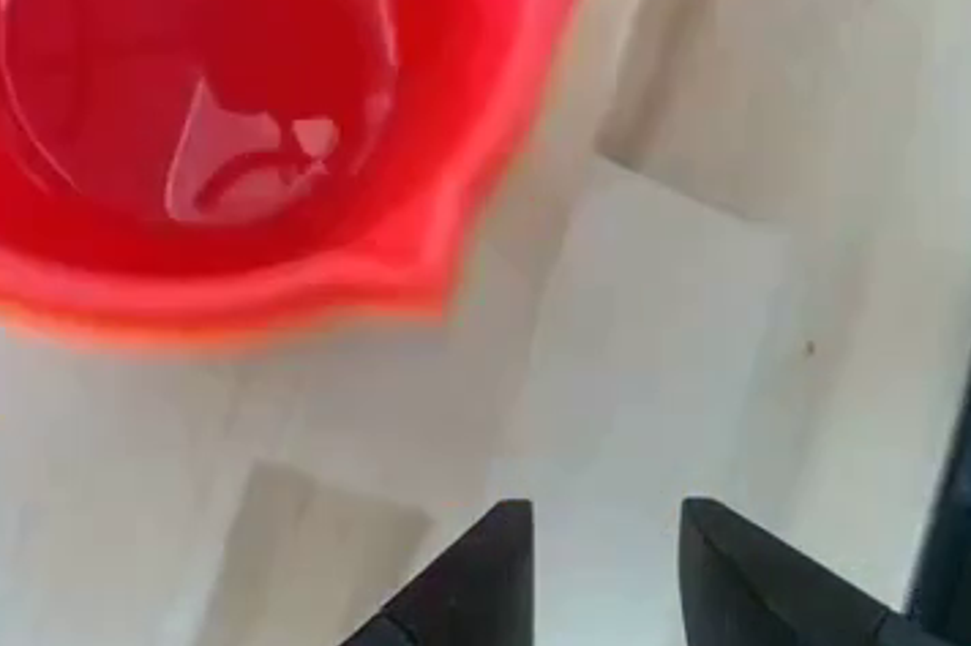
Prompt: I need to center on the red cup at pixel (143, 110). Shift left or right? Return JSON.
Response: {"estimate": "left"}

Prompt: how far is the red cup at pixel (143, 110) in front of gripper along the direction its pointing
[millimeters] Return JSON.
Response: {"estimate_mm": 43}

